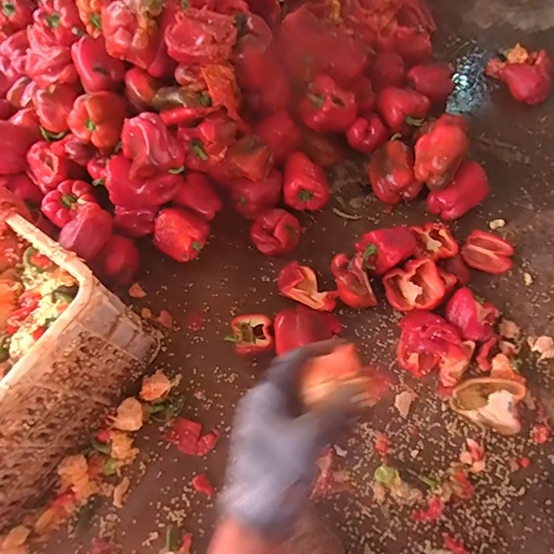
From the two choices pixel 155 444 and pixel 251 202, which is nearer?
pixel 155 444

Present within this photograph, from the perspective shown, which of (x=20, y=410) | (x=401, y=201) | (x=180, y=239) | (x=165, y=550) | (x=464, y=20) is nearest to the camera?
(x=20, y=410)

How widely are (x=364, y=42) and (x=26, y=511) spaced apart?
1.046 m

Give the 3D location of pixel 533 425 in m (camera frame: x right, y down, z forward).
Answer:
(0.419, 0.242, 0.672)

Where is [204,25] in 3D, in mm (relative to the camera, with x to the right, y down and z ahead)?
(-116, -402, 658)

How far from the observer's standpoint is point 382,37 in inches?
33.56

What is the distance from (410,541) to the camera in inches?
24.28

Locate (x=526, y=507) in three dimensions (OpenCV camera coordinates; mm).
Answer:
(383, 353, 631)

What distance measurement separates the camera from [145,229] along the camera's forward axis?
803mm

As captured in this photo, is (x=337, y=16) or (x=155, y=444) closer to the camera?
(x=155, y=444)

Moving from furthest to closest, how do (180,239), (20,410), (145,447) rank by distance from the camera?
1. (180,239)
2. (145,447)
3. (20,410)

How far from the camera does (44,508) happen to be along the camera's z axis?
642 millimetres

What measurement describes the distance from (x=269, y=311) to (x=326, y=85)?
0.444 metres

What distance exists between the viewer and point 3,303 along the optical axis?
0.567 meters

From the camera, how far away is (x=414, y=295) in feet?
2.385

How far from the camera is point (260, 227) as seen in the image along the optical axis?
77.4 centimetres

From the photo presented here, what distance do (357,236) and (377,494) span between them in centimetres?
45.9

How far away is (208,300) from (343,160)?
1.377ft

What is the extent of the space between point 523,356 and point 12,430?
2.602 ft

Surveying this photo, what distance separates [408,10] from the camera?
936mm

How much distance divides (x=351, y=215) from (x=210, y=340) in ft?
1.251

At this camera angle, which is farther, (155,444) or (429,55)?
(429,55)

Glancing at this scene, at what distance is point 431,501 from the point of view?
2.077ft
